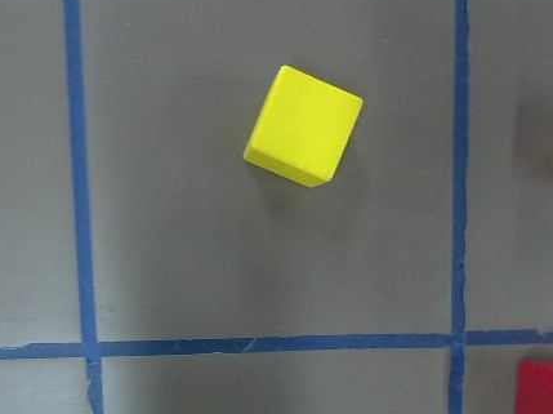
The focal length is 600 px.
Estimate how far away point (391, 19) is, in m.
0.374
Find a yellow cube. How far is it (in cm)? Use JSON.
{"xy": [300, 133], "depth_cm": 33.0}
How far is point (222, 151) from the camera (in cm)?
37.7
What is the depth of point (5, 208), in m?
0.375
